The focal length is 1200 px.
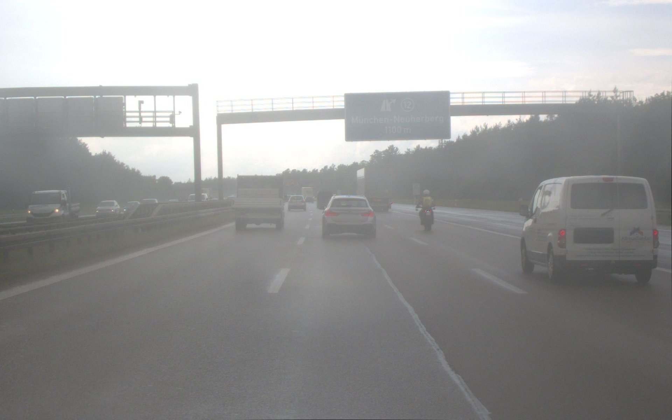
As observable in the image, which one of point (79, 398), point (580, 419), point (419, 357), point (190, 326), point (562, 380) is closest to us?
point (580, 419)

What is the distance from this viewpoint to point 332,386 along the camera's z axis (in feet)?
30.7

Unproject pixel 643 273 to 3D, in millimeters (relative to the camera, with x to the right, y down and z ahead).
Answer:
(4798, 1047, 18561)

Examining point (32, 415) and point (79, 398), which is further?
point (79, 398)

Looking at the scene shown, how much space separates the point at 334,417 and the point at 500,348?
12.6ft

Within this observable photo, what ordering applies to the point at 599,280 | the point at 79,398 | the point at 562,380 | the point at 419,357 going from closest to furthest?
the point at 79,398, the point at 562,380, the point at 419,357, the point at 599,280

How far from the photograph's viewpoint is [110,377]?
973 cm

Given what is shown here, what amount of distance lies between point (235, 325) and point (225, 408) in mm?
5244

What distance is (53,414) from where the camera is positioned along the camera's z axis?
8089 mm

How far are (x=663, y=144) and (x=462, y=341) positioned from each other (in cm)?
760

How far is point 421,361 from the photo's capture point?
10590mm

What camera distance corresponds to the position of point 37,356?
436 inches

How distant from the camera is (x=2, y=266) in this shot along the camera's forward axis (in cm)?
2197

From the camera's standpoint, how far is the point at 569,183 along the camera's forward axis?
20.4 meters

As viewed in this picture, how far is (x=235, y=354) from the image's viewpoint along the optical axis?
36.8ft

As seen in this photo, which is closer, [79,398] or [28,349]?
[79,398]

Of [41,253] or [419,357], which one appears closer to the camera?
[419,357]

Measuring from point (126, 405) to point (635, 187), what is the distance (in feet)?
39.1

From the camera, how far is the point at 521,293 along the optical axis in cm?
1854

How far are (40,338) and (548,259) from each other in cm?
896

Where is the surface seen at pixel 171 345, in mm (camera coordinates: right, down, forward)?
(-1607, 1377, 11876)

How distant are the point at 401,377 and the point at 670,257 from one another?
33.0 ft

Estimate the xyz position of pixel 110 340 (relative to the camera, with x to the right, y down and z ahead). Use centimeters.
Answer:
(-227, 136, 1219)
